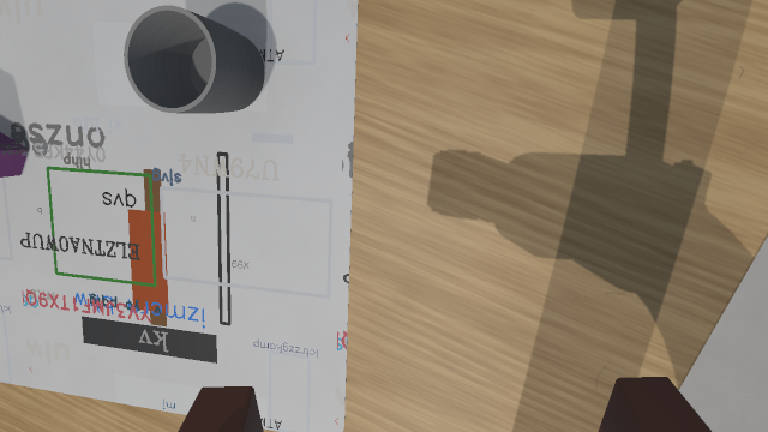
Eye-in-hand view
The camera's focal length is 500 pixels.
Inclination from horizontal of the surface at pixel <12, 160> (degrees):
90
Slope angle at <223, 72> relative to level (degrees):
90
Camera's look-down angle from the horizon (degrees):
74
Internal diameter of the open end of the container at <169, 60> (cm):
4.3
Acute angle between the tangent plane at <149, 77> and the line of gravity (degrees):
0
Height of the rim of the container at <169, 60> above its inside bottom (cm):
4.7
